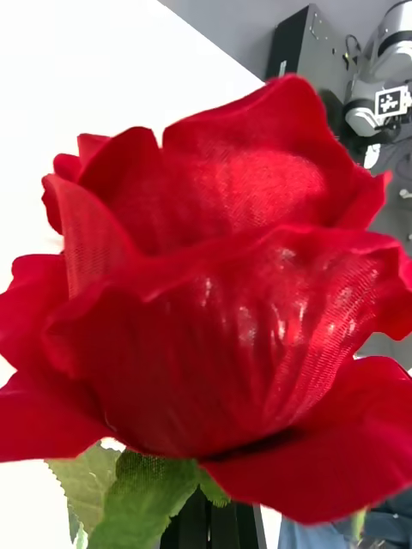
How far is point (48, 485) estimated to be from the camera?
242mm

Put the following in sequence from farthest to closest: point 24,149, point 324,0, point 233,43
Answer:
point 324,0, point 233,43, point 24,149

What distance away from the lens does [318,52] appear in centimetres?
150.3

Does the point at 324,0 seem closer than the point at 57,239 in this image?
No

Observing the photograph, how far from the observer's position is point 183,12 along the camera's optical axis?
1.249m

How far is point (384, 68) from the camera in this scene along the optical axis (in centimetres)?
123.4

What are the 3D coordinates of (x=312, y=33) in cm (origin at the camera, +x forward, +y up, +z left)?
(146.7, 106.5, -48.9)

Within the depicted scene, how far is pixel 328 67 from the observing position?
61.40 inches

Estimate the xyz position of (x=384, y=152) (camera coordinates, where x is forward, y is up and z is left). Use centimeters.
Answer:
(241.1, 89.2, -132.2)

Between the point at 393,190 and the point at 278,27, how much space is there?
1558 millimetres

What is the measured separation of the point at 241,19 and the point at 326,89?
19.23 inches

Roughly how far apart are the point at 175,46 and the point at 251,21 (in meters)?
1.523

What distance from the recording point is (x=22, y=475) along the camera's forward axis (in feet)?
0.755

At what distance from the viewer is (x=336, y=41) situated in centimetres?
160.6

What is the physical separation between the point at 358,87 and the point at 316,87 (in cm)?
17.5

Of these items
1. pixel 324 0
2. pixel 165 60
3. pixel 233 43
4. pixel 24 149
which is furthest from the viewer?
pixel 324 0

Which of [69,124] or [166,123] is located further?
[166,123]

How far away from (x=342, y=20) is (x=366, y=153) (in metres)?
0.832

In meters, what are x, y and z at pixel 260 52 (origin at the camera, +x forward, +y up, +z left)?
(1.528, 1.021, -0.269)

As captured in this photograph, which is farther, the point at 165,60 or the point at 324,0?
the point at 324,0

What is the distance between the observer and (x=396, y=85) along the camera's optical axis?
131.3cm

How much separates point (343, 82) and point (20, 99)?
1.855 metres

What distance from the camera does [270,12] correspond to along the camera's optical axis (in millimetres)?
1570
